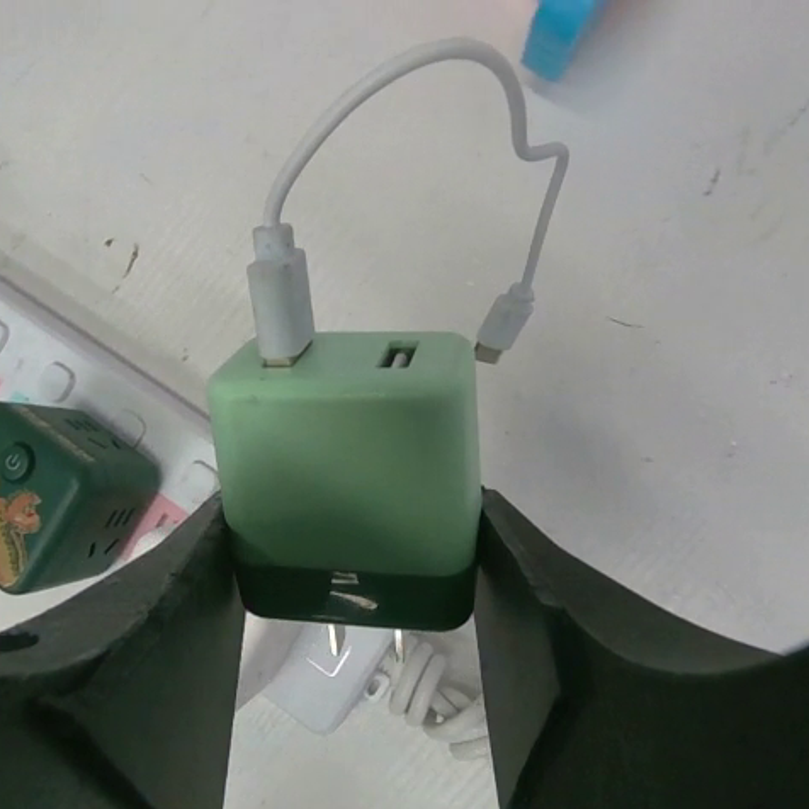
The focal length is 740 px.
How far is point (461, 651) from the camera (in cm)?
31.3
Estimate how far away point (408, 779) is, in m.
0.32
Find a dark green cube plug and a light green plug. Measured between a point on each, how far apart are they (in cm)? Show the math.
Dark green cube plug: at (46, 485), depth ≈ 26.1 cm
Light green plug: at (345, 429), depth ≈ 11.1 cm
Difference across the image ≈ 11.4 cm
Depth difference = 26.1 - 11.1 = 15.0 cm
Total distance = √(difference across the image² + depth difference²) = √(11.4² + 15.0²) = 18.8 cm
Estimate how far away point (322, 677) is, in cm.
29.6
